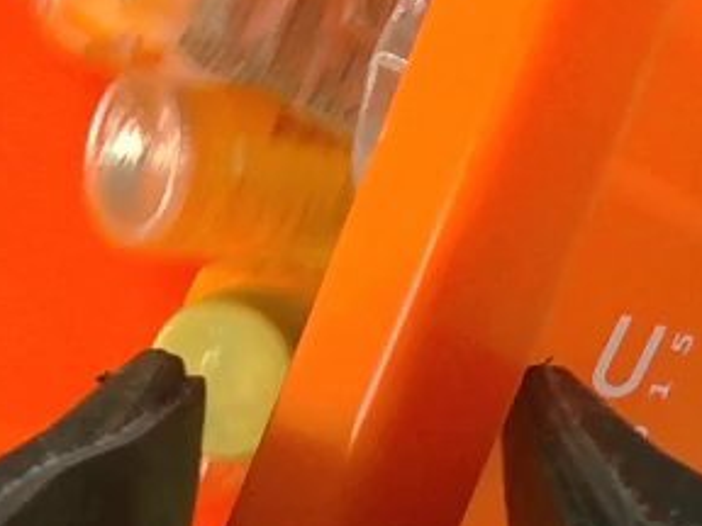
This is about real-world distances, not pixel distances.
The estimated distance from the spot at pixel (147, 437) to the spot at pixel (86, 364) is twelve inches.
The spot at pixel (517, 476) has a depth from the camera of five inches.
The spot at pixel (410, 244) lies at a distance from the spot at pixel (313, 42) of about six inches.
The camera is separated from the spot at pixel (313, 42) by ten inches.
